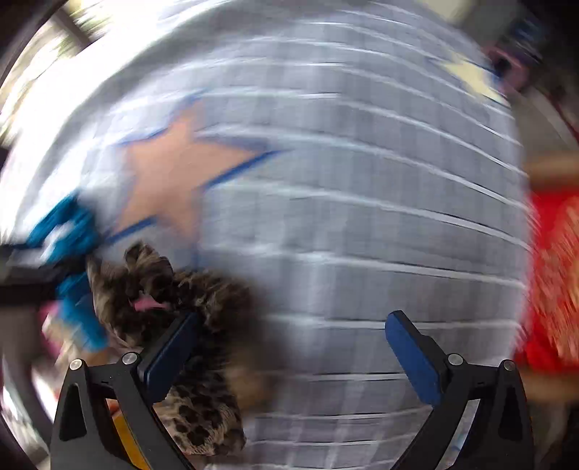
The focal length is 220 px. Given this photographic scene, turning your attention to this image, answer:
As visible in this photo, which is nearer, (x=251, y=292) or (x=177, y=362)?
(x=177, y=362)

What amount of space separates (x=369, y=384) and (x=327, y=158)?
0.537ft

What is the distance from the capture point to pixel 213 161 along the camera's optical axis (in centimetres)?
13.9

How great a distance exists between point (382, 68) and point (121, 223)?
25.8 cm

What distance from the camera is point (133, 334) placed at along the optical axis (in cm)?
9.7

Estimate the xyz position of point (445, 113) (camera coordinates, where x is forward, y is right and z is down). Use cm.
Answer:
(13.9, 13.9, -12.1)

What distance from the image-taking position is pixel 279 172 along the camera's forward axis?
13.9 centimetres

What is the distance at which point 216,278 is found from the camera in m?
0.131

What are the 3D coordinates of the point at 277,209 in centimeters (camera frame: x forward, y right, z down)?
(13.8, -0.9, -2.4)

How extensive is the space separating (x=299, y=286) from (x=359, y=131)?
0.115m

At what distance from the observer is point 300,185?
138mm

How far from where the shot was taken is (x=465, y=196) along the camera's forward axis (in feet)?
0.450

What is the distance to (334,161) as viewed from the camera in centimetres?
13.9

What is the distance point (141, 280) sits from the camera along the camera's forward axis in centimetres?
10.8

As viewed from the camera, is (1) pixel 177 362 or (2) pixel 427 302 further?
(2) pixel 427 302

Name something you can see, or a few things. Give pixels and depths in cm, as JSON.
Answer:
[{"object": "leopard cloth", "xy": [163, 289], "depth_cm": 11.3}]

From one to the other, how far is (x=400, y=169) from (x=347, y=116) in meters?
0.054
